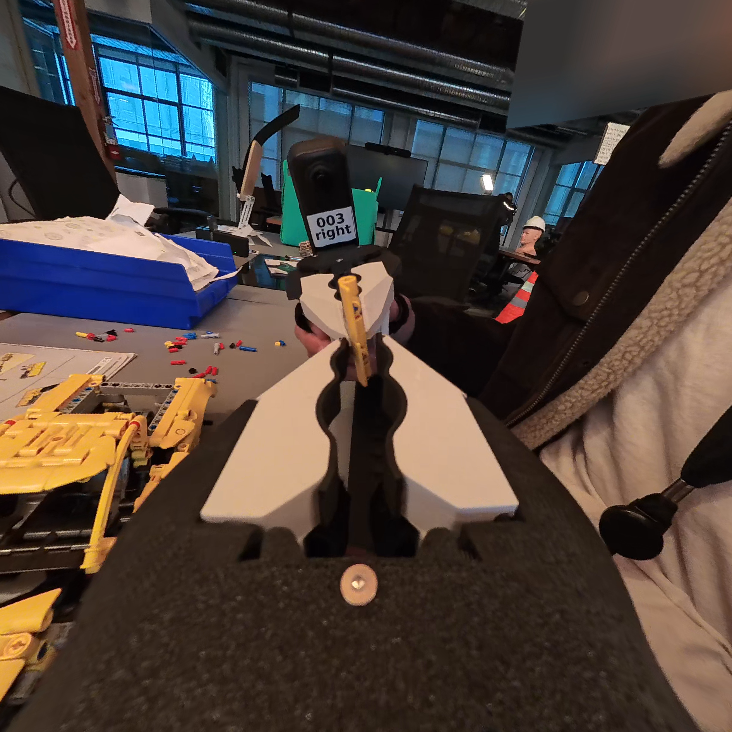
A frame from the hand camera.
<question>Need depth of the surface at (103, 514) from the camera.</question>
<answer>157 mm</answer>
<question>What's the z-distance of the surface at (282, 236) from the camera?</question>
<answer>1348 mm</answer>
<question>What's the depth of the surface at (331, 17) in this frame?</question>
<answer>4079 mm</answer>
